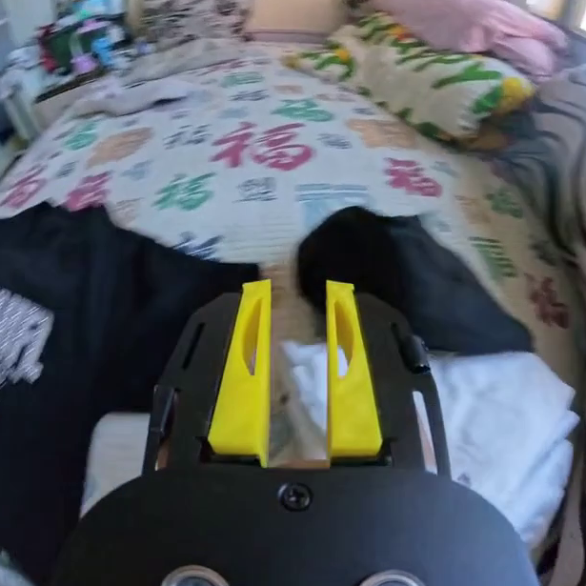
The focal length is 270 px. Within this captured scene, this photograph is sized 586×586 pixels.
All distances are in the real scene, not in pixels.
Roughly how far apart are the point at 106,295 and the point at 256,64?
3.717 ft

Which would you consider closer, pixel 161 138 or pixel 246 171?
pixel 246 171

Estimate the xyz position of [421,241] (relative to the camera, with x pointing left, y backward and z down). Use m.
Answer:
(-0.110, -0.213, -0.044)

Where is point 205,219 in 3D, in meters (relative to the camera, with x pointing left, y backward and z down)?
(0.149, -0.431, -0.123)

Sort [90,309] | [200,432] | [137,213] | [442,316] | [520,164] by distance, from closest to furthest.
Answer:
[200,432] < [442,316] < [90,309] < [137,213] < [520,164]

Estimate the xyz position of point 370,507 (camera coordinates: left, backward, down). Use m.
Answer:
(-0.015, -0.042, 0.043)

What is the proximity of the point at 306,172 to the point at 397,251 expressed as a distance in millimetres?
364

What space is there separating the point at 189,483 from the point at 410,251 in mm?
210

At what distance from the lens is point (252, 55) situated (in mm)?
978

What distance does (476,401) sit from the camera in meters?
0.19

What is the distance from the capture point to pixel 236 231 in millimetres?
419

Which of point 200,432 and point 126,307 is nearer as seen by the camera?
point 200,432

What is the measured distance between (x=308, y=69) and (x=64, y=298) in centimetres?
109.2

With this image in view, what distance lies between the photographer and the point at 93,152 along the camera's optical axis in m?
0.57

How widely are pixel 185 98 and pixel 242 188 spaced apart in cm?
58.1

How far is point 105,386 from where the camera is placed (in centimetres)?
29.3

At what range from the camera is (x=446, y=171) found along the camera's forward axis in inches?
21.75

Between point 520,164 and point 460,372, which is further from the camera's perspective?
point 520,164

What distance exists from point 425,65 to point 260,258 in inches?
31.30

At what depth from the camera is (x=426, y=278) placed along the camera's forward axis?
0.679ft

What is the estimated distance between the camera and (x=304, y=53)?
2.826 ft

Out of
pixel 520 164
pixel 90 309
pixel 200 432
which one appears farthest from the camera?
pixel 520 164

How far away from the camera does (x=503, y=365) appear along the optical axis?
22.3 cm
